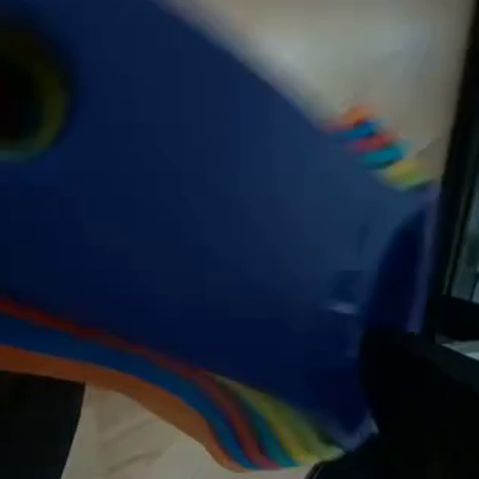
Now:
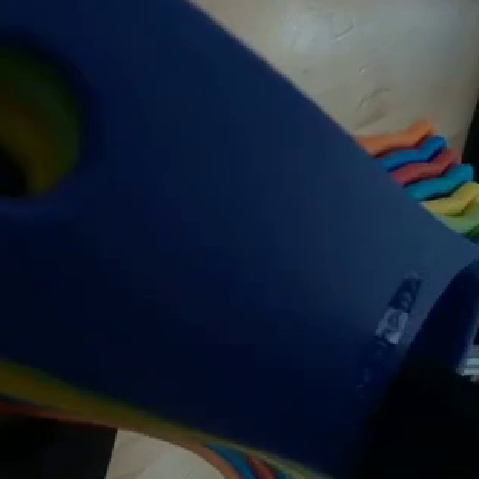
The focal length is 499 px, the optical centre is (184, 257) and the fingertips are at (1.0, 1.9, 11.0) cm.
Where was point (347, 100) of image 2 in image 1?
[324, 106]
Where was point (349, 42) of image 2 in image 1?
[326, 56]
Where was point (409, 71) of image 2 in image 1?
[384, 81]
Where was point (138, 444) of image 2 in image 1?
[153, 429]
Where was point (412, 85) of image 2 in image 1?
[388, 92]
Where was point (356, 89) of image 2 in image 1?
[334, 97]
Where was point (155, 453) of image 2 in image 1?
[169, 441]
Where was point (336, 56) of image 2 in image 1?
[315, 68]
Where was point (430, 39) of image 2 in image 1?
[402, 51]
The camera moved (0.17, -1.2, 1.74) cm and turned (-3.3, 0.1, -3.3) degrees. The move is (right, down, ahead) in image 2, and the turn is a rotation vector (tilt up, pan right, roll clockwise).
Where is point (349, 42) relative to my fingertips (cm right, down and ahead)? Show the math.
In image 1: (326, 56)
Lens distortion: small
Corrected for the turn = (326, 56) rotated by (3.3, -0.1, 3.3) degrees = (341, 31)
Parallax in y = 31 − 42 = -11 px
Pixels from centre = 31 − 257 = -226 px
Depth = (focal length × move down − pixels from centre × move ahead) ÷ parallax = (499 × (-1.2) − (-226) × 1.74) ÷ (-11) = (-598.8 − (-393.24)) ÷ (-11) = -205.56 ÷ (-11) = 18.7 cm
Right of the camera = (x − centre x) × depth ÷ focal length = (349 − 184) × 18.7 ÷ 499 = 6.2 cm
Down from the camera = (y − centre y) × depth ÷ focal length = (42 − 257) × 18.7 ÷ 499 = -8.1 cm
Offset = (right, down, depth) − fingertips = (6.2, -8.1, 18.7) − (1.0, 1.9, 11.0) = (5.2, -10.0, 7.7) cm
Would the fingertips close on that exact spot? no
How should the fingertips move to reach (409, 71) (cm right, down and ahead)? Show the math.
In image 1: (384, 81)
Lens distortion: small
Corrected for the turn = (384, 81) rotated by (3.3, -0.1, 3.3) degrees = (398, 60)
Parallax in x = 398 − 409 = -11 px
Pixels from centre = 398 − 184 = 214 px
Depth = (focal length × move right − pixels from centre × move ahead) ÷ parallax = (499 × 0.17 − 214 × 1.74) ÷ (-11) = (84.83 − 372.36) ÷ (-11) = -287.53 ÷ (-11) = 26.1 cm
Right of the camera = (x − centre x) × depth ÷ focal length = (409 − 184) × 26.1 ÷ 499 = 11.8 cm
Down from the camera = (y − centre y) × depth ÷ focal length = (71 − 257) × 26.1 ÷ 499 = -9.7 cm
Offset = (right, down, depth) − fingertips = (11.8, -9.7, 26.1) − (1.0, 1.9, 11.0) = (10.8, -11.6, 15.1) cm
Would the fingertips close on that exact spot? no
